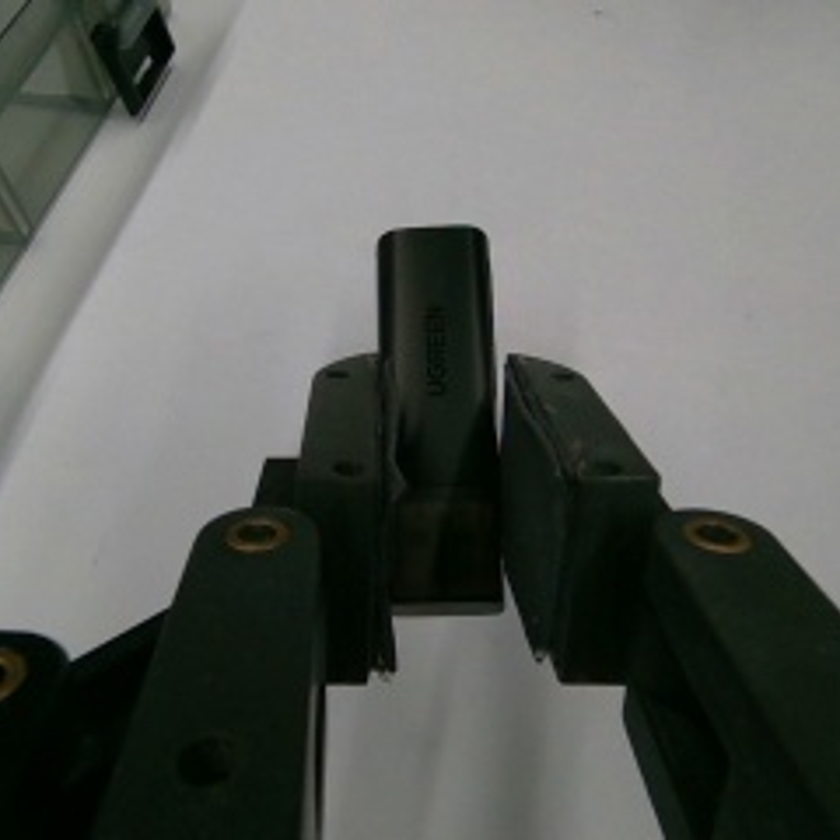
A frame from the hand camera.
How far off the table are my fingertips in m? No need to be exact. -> The tips are 0.03 metres up.
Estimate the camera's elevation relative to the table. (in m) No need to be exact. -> It's 0.14 metres up.
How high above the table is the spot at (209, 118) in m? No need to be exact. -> Its height is 0.00 metres.
